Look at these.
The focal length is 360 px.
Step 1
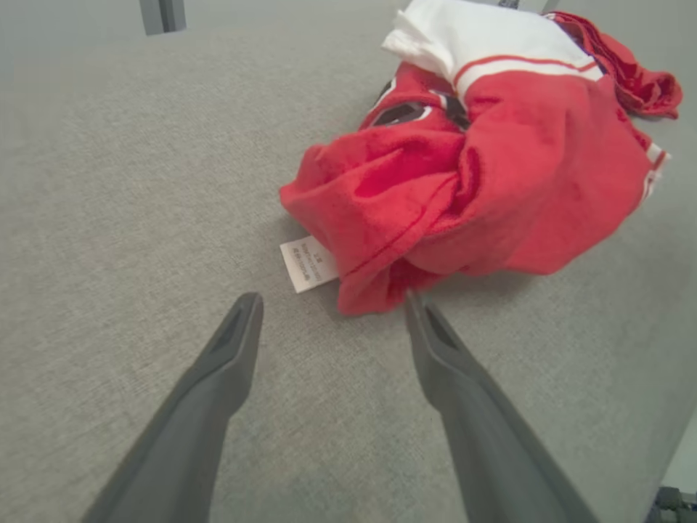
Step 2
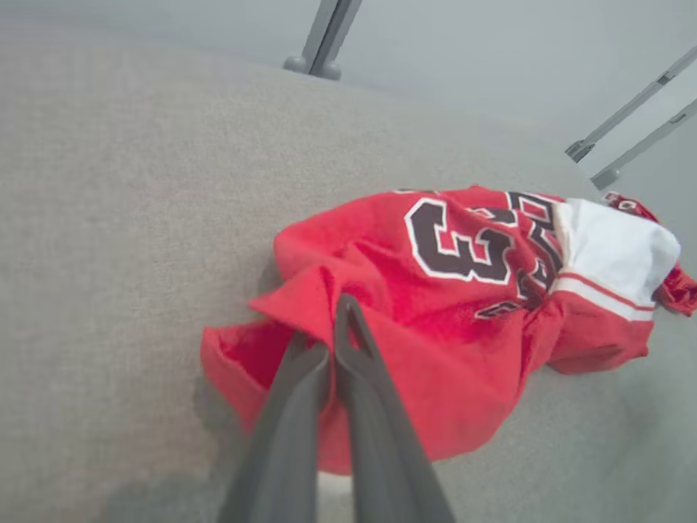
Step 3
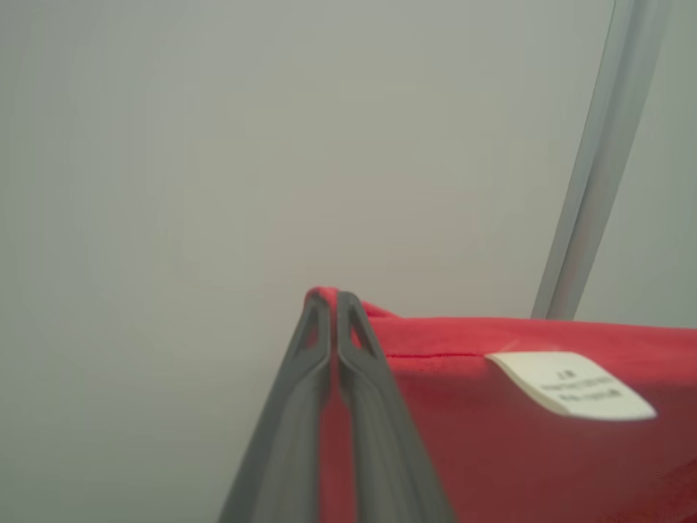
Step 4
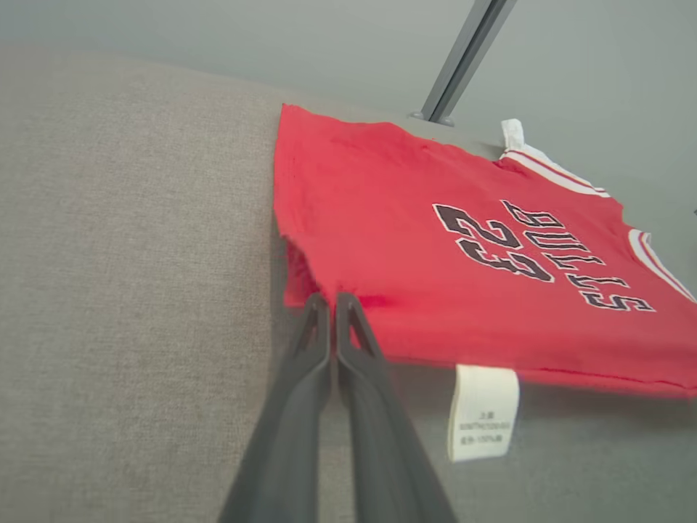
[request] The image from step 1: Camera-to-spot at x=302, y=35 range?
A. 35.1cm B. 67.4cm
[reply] A
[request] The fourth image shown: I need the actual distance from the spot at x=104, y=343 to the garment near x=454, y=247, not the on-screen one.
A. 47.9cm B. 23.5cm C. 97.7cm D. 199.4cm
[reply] B
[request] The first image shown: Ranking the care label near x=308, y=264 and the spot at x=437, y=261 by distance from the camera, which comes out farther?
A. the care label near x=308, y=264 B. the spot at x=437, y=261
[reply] A
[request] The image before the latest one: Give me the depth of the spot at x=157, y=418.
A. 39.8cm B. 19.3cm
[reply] A
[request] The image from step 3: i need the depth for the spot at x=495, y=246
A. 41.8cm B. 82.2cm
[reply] A
